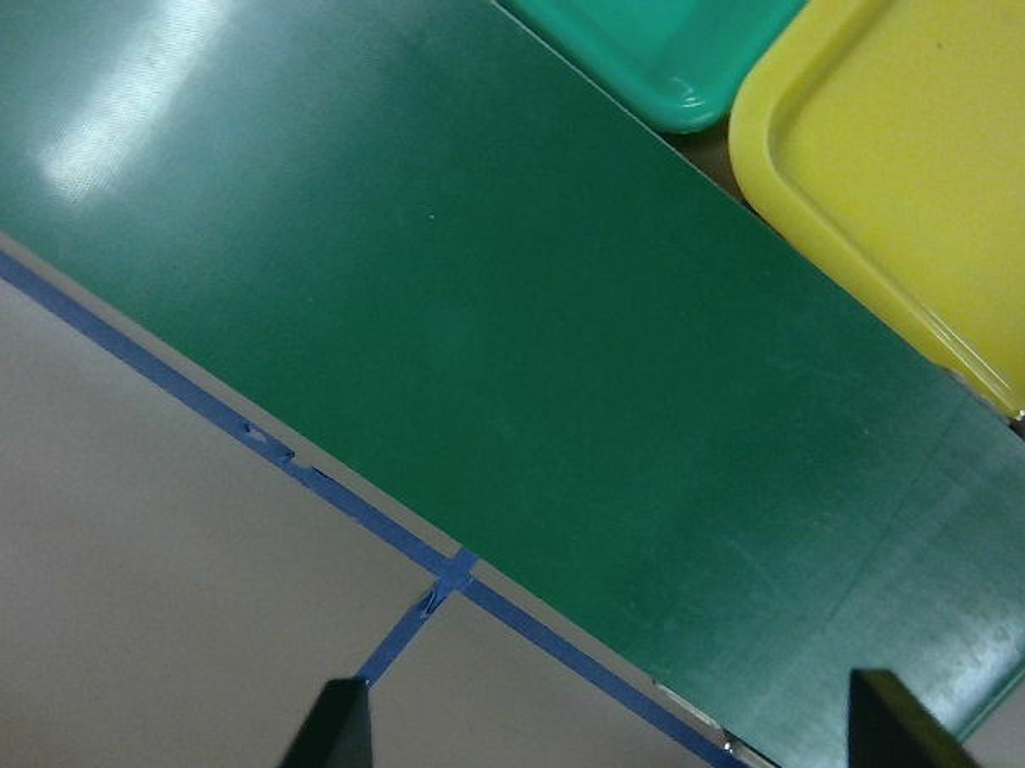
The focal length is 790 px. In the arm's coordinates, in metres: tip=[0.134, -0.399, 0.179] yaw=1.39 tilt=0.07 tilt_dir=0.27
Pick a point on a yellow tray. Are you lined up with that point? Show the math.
Yellow tray: pixel (908, 134)
Where the gripper would land: (570, 515)
Error right in the picture ≈ 0.142 m
Error up in the picture ≈ 0.134 m
Picture right, in the arm's axes = (cos(yaw), sin(yaw)) = (cos(1.39), sin(1.39)) = (0.180, 0.984)
Picture up, in the arm's axes = (-sin(yaw), cos(yaw)) = (-0.984, 0.180)
Move = error right × picture right + error up × picture up = 0.142 × (0.180, 0.984) + 0.134 × (-0.984, 0.180) = (-0.106, 0.164) m
Target = tip + move = (0.134, -0.399) + (-0.106, 0.164) = (0.028, -0.235) m
Length of the move = √((-0.106)² + 0.164²) = 0.195 m
Lined up (within 0.02 m)? 0.195 ≥ 0.02, so no
